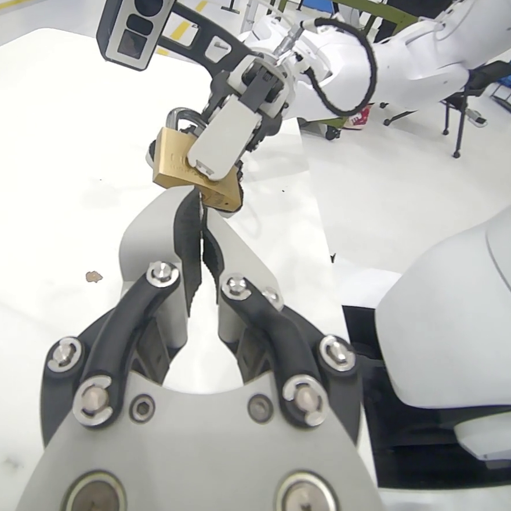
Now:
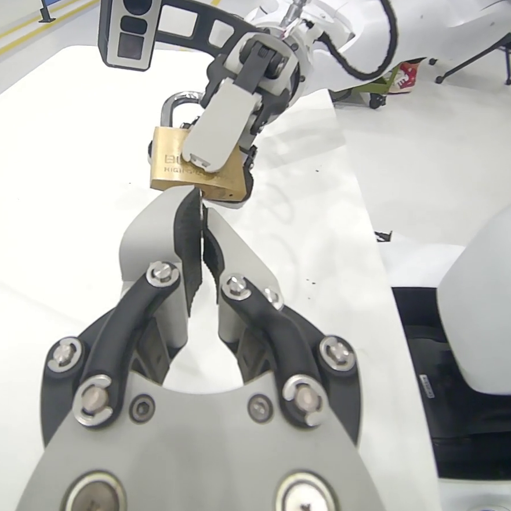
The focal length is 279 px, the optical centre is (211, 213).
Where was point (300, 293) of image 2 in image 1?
hidden
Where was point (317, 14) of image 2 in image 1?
[304, 49]
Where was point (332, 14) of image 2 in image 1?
[314, 51]
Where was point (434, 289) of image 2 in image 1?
[373, 310]
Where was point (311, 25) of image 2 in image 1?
[300, 58]
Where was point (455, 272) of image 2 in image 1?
[392, 295]
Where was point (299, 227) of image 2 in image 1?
[264, 242]
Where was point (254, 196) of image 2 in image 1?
hidden
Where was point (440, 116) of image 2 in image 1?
[384, 154]
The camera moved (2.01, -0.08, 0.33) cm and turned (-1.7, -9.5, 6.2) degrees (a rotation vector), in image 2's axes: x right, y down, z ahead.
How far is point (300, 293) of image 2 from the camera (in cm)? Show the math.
In image 1: hidden, so can't triangulate
Depth ≈ 24.9 cm
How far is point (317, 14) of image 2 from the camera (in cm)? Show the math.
In image 1: (304, 49)
Lens distortion: too large to triangulate
Depth ≈ 25.4 cm
